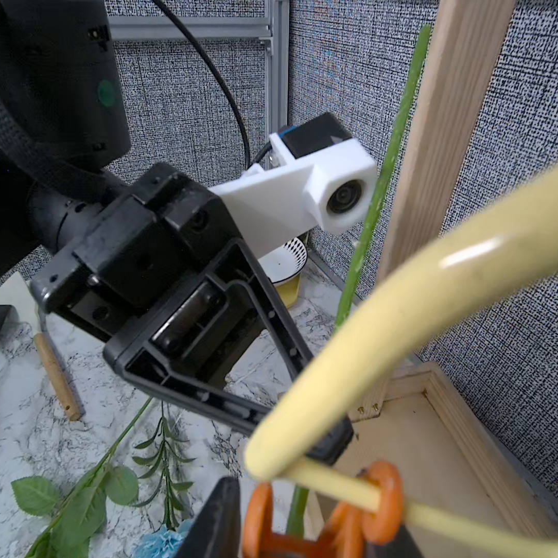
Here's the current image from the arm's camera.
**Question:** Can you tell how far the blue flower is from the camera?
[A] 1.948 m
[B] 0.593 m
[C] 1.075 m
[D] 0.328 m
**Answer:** D

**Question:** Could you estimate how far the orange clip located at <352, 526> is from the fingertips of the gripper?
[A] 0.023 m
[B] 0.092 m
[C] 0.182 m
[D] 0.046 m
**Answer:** A

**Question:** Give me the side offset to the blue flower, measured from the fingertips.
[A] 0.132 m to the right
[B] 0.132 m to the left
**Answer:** B

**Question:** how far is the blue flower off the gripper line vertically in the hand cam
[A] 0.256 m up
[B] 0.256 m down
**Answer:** B

